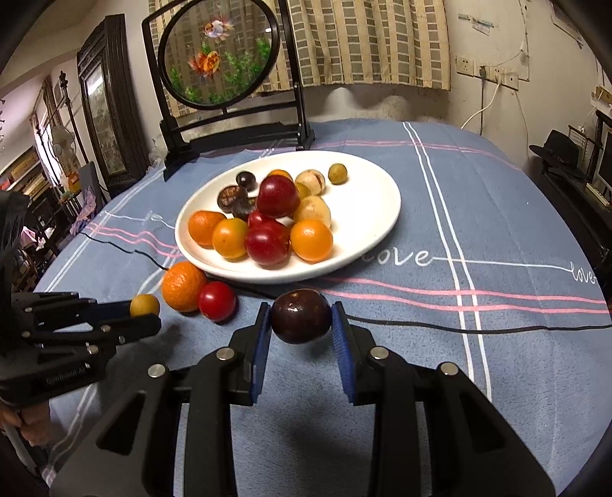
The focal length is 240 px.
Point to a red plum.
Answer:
(217, 300)

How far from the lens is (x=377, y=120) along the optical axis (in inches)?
20.04

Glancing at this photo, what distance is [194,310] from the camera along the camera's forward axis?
7.19 inches

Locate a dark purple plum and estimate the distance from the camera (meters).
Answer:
(300,316), 0.106 meters

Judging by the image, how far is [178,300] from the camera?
6.78 inches

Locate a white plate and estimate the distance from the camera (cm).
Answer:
(382,199), 24.1 cm

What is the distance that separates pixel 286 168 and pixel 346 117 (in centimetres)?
81.6

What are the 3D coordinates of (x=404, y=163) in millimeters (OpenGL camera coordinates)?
(156, 133, -321)

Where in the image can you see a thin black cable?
[487, 332]

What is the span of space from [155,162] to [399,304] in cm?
160.3

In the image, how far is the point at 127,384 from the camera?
13.5 cm

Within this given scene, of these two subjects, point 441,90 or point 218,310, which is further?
point 441,90

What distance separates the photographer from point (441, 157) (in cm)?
31.8

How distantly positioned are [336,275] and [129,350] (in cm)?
20.8

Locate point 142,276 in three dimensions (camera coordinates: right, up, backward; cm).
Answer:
(-18.7, -3.2, -22.8)

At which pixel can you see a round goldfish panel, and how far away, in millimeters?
(217,57), 343 millimeters

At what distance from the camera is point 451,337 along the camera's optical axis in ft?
0.43

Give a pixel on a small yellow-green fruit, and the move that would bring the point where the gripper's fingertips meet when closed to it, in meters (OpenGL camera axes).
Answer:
(144, 306), offset (-0.117, -0.005, -0.011)

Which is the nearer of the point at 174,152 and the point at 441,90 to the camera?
the point at 174,152

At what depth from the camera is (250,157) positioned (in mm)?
461

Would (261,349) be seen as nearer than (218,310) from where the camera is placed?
Yes

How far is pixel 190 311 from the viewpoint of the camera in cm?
18.3

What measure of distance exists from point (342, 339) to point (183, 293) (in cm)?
14.0
